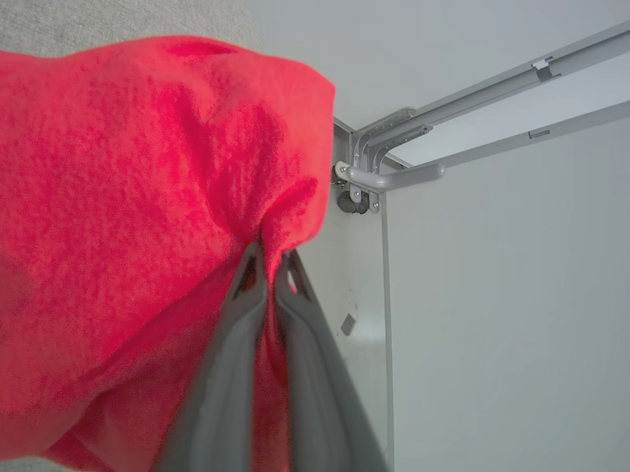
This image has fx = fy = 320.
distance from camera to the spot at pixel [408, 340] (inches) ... 33.5
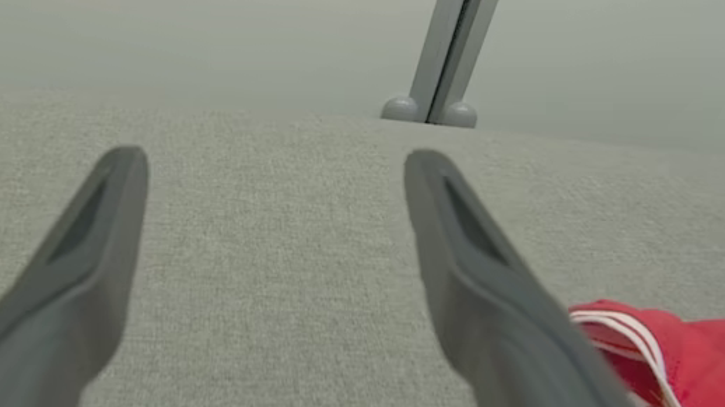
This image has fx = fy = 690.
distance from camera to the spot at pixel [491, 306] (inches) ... 3.2
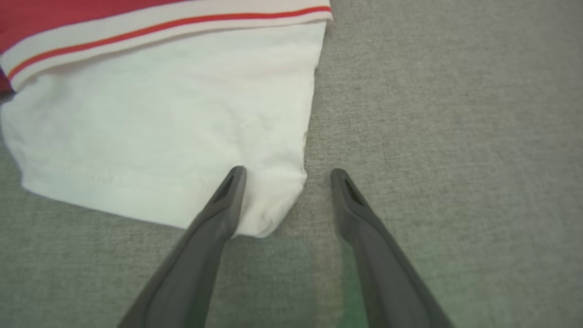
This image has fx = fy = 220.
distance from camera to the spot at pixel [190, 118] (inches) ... 4.1
